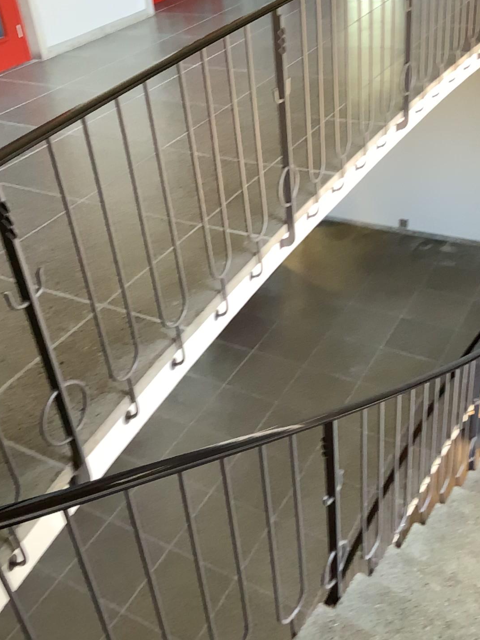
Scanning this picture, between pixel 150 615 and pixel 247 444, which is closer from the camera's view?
pixel 150 615

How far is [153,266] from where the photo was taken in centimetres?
285

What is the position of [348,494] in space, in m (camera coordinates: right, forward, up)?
(0.38, 2.57, -0.62)

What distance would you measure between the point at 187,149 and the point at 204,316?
636 mm

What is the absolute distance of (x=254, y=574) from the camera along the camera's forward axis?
83.8 inches

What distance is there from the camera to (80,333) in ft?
8.36

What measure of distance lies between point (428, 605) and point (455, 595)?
18cm

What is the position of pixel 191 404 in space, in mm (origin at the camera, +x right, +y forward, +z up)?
(-183, 2696, -312)

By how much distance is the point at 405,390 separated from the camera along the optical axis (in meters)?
2.81

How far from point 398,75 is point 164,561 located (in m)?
2.99

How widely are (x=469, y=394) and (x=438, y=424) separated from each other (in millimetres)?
602

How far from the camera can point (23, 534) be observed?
2019 millimetres

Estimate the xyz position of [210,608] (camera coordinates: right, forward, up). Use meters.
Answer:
(-0.08, 1.96, -0.77)

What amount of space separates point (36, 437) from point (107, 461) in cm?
22

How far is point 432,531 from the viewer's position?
3.38 metres

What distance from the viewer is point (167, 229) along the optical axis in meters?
2.58

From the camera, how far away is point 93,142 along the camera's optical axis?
3.96 meters

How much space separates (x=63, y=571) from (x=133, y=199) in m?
1.26

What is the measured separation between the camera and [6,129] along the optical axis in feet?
14.5
